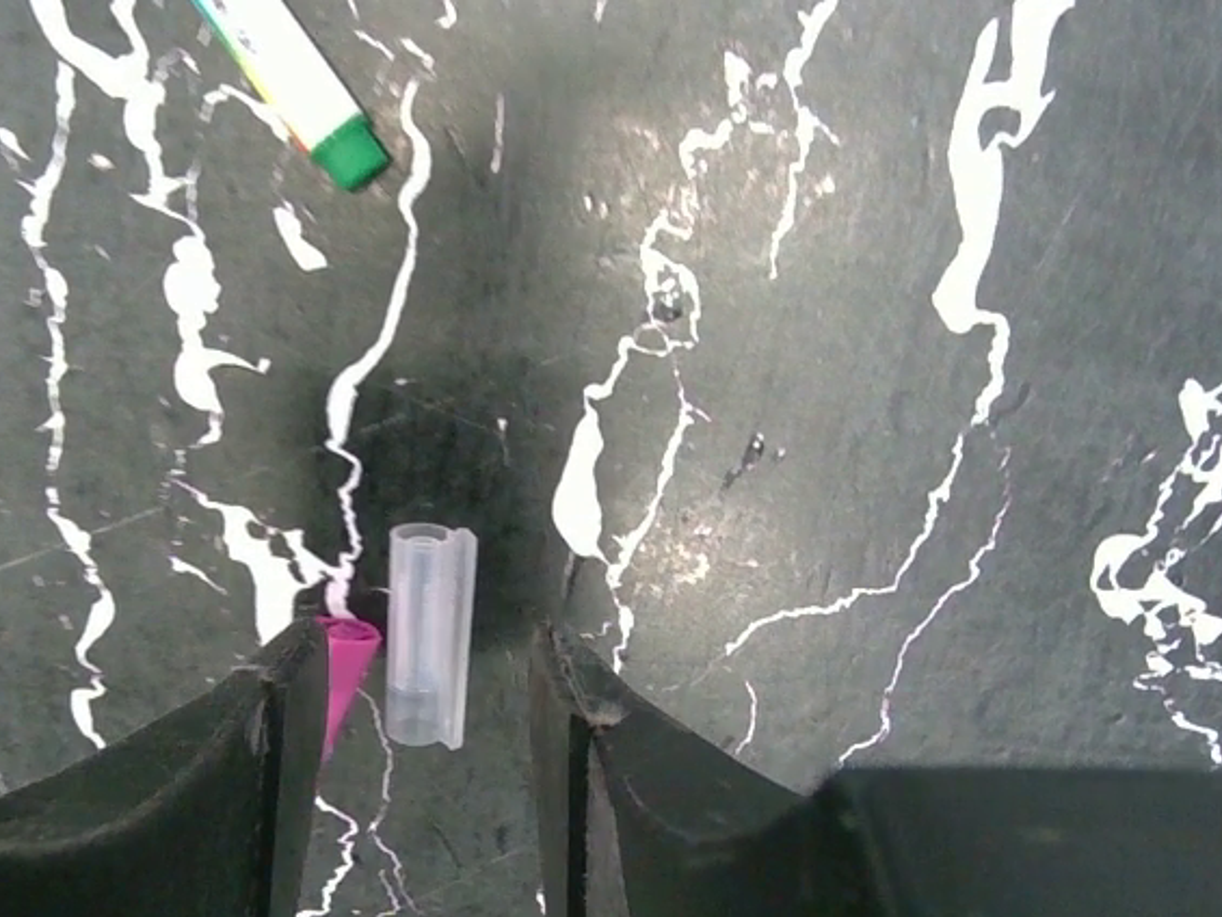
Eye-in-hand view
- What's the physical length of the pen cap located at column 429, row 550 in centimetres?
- 4.2 centimetres
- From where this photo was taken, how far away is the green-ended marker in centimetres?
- 13.8 centimetres
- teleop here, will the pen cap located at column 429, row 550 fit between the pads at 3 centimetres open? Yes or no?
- yes
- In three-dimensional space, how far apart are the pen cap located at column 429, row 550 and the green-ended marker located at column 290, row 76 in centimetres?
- 7.9 centimetres
